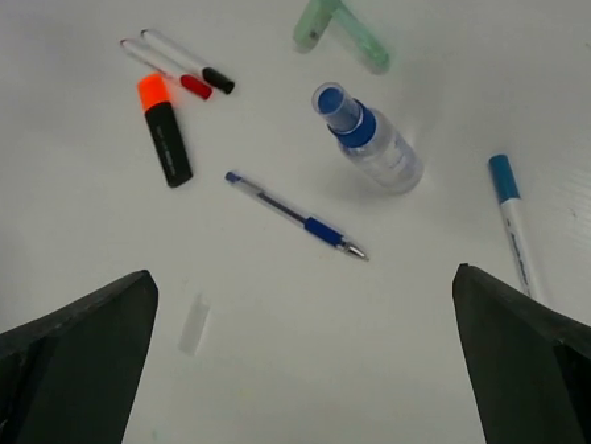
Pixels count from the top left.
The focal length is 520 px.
whats closer to the camera the blue-capped white pen at (x=511, y=222) or the bottle at (x=370, y=142)
bottle
Can you tell how far the surface at (x=347, y=288) is from the camera (inches)?
14.2
Could you estimate how far the surface at (x=362, y=290) is from the camera (inches)?
14.0
Need the camera-distance difference: the surface at (x=8, y=307) minus the surface at (x=249, y=237). Report lengths in inches.
4.3
Between the surface at (x=570, y=390) and the surface at (x=110, y=87), how much farther out is the latter (inches)?
16.7
